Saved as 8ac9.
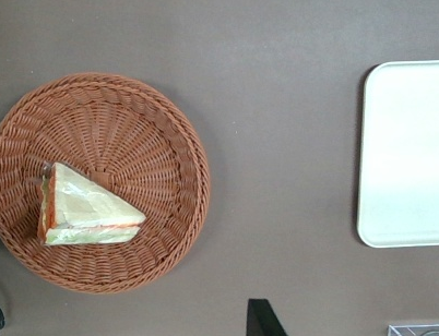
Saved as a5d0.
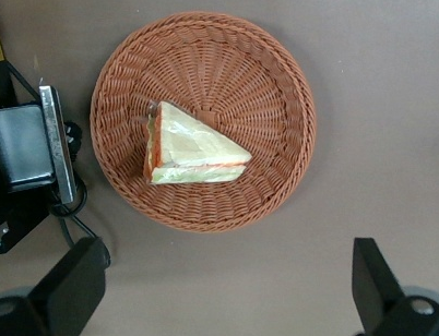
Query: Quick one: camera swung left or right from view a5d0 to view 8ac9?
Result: Right.
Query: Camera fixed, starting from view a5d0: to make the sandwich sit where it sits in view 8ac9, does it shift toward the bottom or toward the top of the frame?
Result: Toward the bottom.
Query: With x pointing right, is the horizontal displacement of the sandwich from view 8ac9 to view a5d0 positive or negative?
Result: Positive.
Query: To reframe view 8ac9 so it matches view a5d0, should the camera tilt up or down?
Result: Down.
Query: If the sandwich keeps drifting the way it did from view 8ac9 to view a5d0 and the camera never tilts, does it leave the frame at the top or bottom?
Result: Top.
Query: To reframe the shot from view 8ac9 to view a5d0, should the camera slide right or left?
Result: Left.
